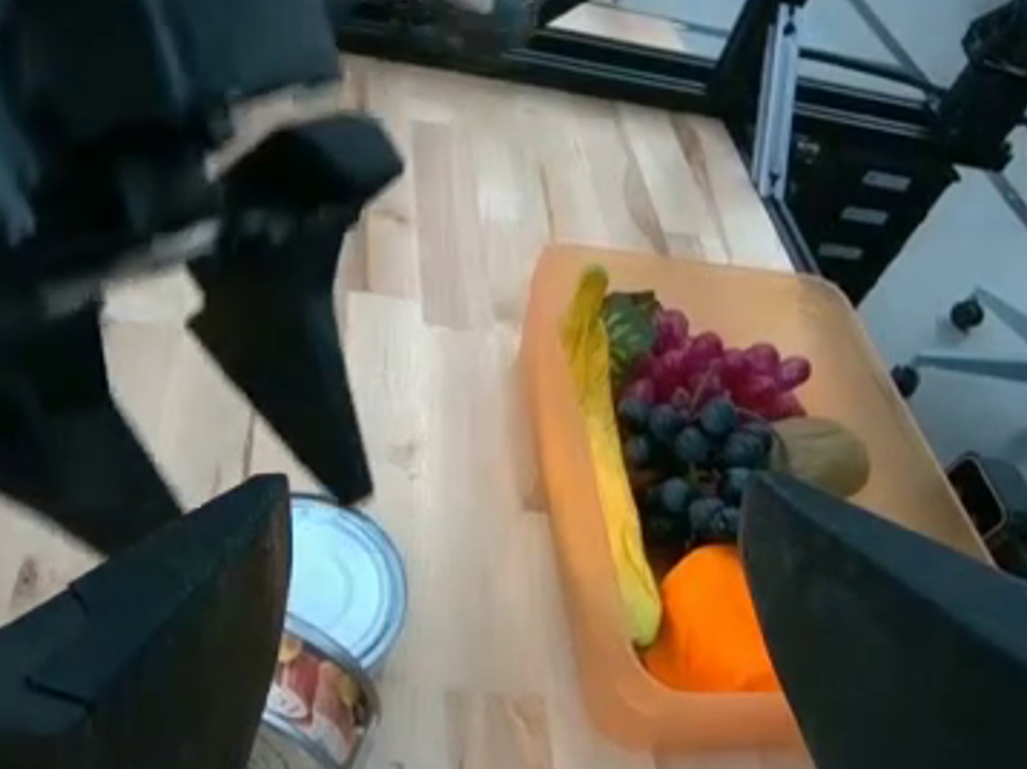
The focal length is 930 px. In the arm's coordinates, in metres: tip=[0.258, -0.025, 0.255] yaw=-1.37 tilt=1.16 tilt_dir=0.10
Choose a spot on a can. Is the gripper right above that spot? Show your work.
Can: at (325, 695)
Spot straight below the gripper: below the image
Gap right in the image ≈ -0.004 m
Gap up in the image ≈ 0.065 m
Image right, in the arm's axes = (cos(yaw), sin(yaw)) = (cos(-1.37), sin(-1.37)) = (0.199, -0.980)
Image up, in the arm's axes = (-sin(yaw), cos(yaw)) = (0.980, 0.199)
Move = gap right × image right + gap up × image up = -0.004 × (0.199, -0.980) + 0.065 × (0.980, 0.199) = (0.063, 0.017) m
New position = tip + move = (0.258, -0.025) + (0.063, 0.017) = (0.321, -0.008) m
Distance to move = √(0.063² + 0.017²) = 0.065 m
Lined up (within 0.02 m)? 0.065 ≥ 0.02, so no
